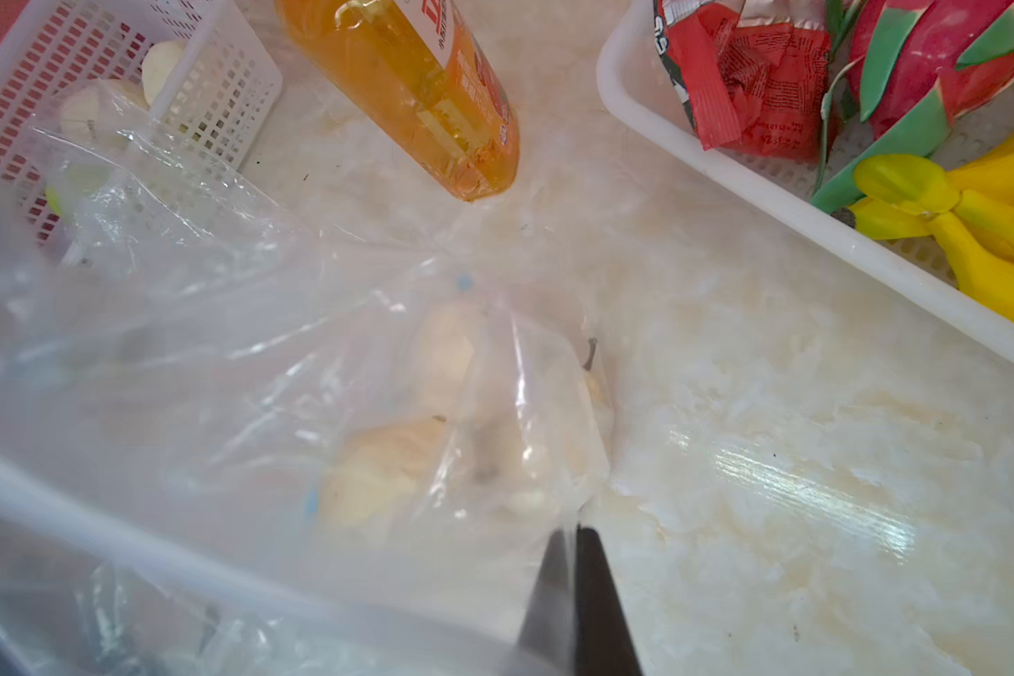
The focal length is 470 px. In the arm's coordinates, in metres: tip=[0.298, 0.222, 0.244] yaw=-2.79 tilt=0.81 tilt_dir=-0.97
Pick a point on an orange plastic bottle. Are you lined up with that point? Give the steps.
Orange plastic bottle: at (396, 57)
Spot straight below the gripper: (656, 488)
Offset right in the image ≈ -0.122 m
Offset up in the image ≈ 0.214 m
Image right, in the arm's axes = (cos(yaw), sin(yaw)) = (cos(-2.79), sin(-2.79)) = (-0.939, -0.344)
Image up, in the arm's axes = (-sin(yaw), cos(yaw)) = (0.344, -0.939)
Move = offset right × image right + offset up × image up = -0.122 × (-0.939, -0.344) + 0.214 × (0.344, -0.939) = (0.188, -0.159) m
Target = tip + move = (0.298, 0.222) + (0.188, -0.159) = (0.486, 0.063) m
Length of the move = √(0.188² + (-0.159)²) = 0.246 m
Lined up (within 0.02 m)? 0.246 ≥ 0.02, so no
